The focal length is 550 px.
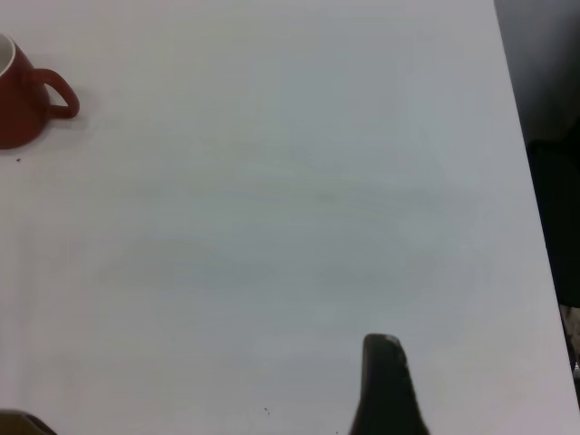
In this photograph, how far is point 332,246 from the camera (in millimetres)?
523

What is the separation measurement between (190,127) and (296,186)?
135 millimetres

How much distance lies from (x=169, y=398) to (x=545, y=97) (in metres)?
0.96

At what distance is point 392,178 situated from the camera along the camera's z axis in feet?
1.83

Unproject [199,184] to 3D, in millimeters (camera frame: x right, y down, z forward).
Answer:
(-86, -38, 556)

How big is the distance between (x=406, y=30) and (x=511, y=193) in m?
0.24

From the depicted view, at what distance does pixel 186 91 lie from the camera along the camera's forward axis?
61.3 cm

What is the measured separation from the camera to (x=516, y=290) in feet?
1.65

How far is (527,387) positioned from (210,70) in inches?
17.84

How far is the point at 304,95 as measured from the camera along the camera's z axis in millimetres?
610

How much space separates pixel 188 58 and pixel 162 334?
0.33 metres

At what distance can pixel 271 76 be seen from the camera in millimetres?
623

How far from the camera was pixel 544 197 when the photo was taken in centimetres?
93.5

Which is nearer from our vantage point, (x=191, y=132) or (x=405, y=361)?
(x=405, y=361)

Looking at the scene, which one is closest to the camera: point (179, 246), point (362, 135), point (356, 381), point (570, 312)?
point (356, 381)

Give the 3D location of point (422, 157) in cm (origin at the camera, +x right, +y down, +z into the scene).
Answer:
(14.2, -6.7, 57.1)

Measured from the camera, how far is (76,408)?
45.3 cm

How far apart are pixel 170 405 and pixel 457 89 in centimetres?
44.1

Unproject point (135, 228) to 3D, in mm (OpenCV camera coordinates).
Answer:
(-144, 6, 531)

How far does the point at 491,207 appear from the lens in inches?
21.38

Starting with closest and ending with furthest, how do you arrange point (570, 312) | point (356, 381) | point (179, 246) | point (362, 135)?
1. point (356, 381)
2. point (179, 246)
3. point (362, 135)
4. point (570, 312)

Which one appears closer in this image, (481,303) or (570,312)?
(481,303)

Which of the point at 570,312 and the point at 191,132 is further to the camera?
the point at 570,312
